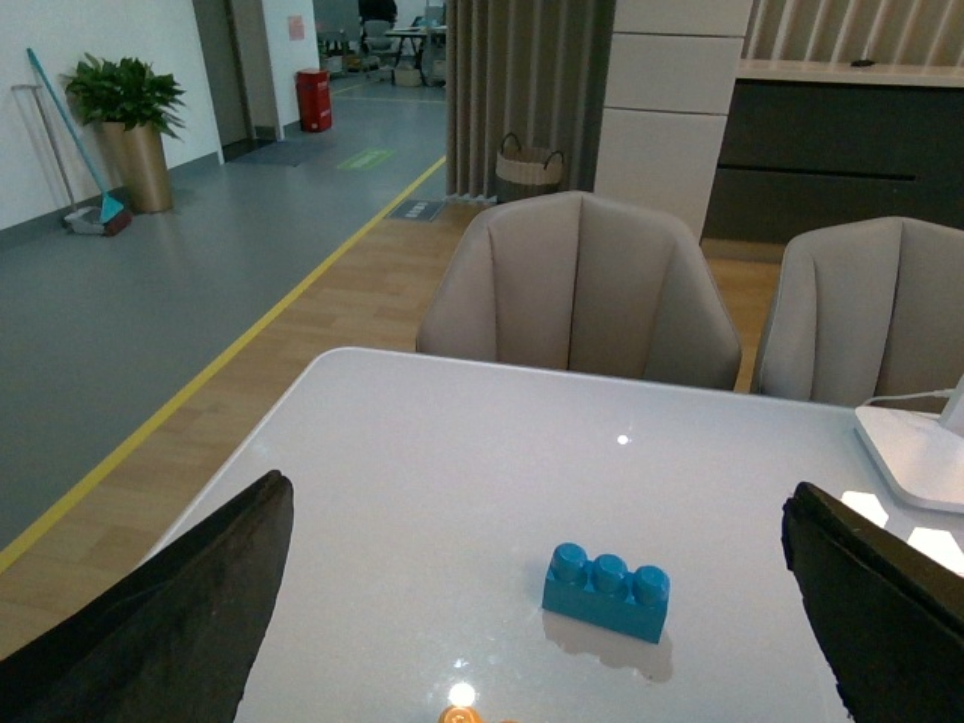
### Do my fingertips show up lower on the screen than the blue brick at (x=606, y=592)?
No.

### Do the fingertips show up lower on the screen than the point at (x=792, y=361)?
Yes.

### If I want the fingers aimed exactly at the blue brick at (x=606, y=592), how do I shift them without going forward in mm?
Shift 86 millimeters to the right and 303 millimeters down.

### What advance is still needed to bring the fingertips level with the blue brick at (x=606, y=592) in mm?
Approx. 230 millimeters.

